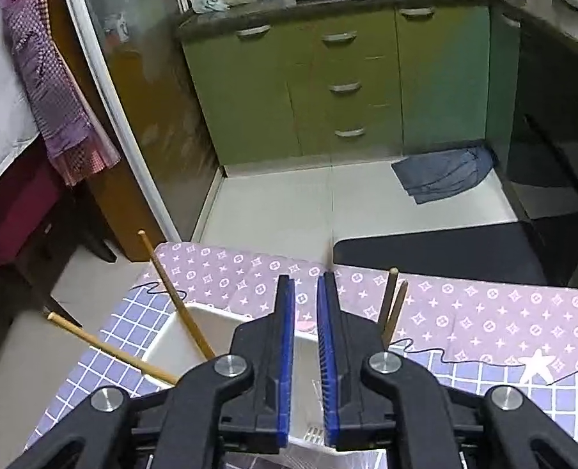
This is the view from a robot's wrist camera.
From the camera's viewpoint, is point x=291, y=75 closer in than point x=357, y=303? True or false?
false
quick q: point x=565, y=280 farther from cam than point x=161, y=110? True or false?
false
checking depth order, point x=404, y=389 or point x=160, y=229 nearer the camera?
point x=404, y=389
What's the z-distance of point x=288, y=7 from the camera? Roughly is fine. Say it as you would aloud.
one hundred thirty-one centimetres
